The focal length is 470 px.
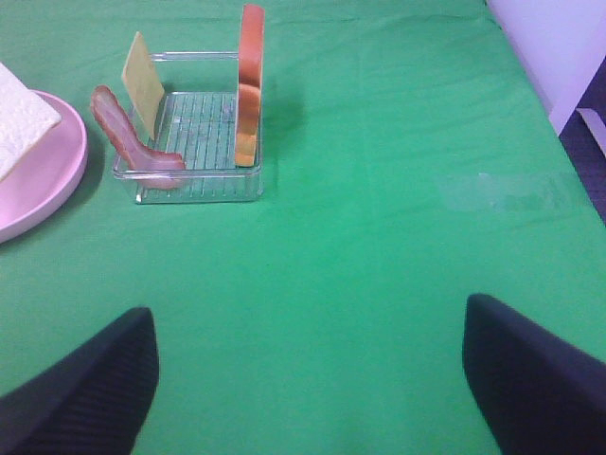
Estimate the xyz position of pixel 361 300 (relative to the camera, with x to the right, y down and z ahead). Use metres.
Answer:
(0.047, 0.074, 0.388)

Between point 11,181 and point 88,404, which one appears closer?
point 88,404

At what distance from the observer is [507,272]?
409mm

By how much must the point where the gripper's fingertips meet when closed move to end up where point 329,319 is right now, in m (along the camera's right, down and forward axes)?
(0.021, 0.056, 0.257)

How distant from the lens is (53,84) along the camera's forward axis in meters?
0.554

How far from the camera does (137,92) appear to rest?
1.560 ft

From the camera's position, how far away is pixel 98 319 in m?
0.373

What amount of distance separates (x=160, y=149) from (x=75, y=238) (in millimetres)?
126

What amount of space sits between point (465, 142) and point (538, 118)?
0.100 meters

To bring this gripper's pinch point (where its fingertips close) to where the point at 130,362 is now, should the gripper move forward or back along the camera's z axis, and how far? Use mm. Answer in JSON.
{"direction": "back", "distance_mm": 18}

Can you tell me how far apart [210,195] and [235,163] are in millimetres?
44

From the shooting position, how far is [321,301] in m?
0.386

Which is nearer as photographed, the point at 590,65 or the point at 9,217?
the point at 9,217

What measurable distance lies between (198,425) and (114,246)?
6.83 inches

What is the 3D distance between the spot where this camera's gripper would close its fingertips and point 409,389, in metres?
0.256

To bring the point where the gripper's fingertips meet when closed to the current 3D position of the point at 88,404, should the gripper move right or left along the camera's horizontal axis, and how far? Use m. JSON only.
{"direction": "left", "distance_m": 0.038}

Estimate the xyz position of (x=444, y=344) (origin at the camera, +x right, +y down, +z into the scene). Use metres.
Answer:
(0.109, 0.103, 0.366)

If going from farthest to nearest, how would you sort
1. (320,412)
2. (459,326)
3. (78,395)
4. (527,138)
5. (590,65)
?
1. (590,65)
2. (527,138)
3. (459,326)
4. (320,412)
5. (78,395)

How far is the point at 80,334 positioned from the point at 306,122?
0.304m

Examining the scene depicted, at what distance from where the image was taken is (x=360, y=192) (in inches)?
18.21

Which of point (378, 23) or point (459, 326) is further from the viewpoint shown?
point (378, 23)

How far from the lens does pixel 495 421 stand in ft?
0.345

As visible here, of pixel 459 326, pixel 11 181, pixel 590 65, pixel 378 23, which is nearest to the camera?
pixel 459 326

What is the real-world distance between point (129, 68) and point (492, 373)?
1.454 feet

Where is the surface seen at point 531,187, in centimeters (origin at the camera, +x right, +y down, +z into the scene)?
(22.6, -2.3, 47.2)

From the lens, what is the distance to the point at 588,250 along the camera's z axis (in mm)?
426

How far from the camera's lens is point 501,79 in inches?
22.98
